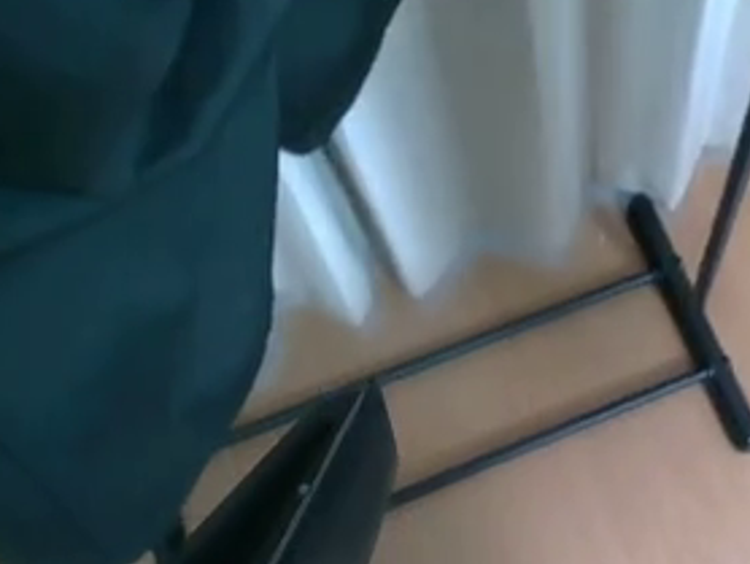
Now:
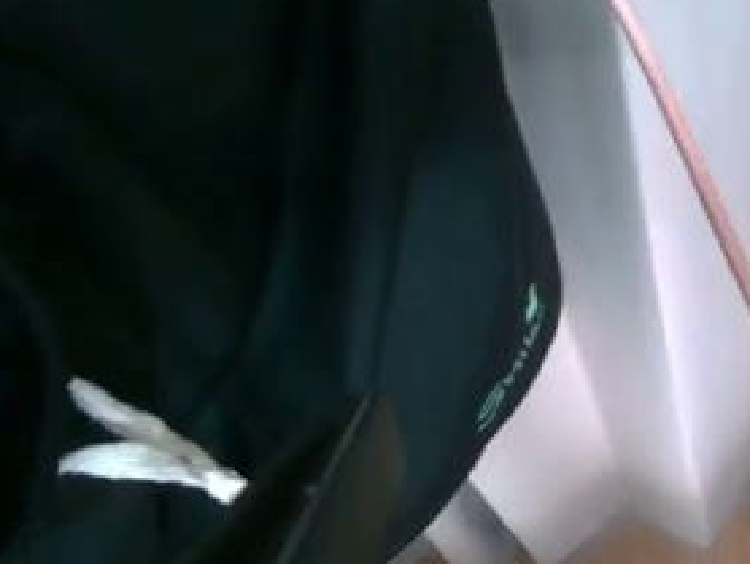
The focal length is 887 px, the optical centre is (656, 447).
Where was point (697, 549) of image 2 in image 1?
[552, 260]
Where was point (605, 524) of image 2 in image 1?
[465, 242]
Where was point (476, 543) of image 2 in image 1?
[354, 263]
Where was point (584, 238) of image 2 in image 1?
out of view
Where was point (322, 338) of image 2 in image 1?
out of view
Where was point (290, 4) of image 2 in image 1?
out of view
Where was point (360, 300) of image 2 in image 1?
out of view
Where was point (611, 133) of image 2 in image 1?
out of view
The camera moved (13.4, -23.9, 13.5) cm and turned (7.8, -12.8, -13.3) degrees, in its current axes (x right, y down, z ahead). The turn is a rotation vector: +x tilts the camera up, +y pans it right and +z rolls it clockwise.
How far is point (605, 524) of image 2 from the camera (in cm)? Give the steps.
Same point in image 1: (465, 242)
Lens distortion: small
With the camera's turn undone = (465, 242) rotated by (-7.8, 12.8, 13.3) degrees = (703, 354)
Parallax in y = 354 - 524 = -170 px
Pixels from centre = 354 - 447 = -93 px
Depth = (focal length × move down - pixels from centre × move ahead) / parallax = (887 × (-23.9) - (-93) × 13.5) / (-170) = (-21199.3 - (-1255.5)) / (-170) = -19943.8 / (-170) = 117.3 cm
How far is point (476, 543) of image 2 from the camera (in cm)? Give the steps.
Same point in image 1: (354, 263)
Lens distortion: small
With the camera's turn undone = (354, 263) rotated by (-7.8, 12.8, 13.3) degrees = (598, 353)
Parallax in y = 353 - 543 = -190 px
Pixels from centre = 353 - 447 = -94 px
Depth = (focal length × move down - pixels from centre × move ahead) / parallax = (887 × (-23.9) - (-94) × 13.5) / (-190) = (-21199.3 - (-1269)) / (-190) = -19930.3 / (-190) = 104.9 cm
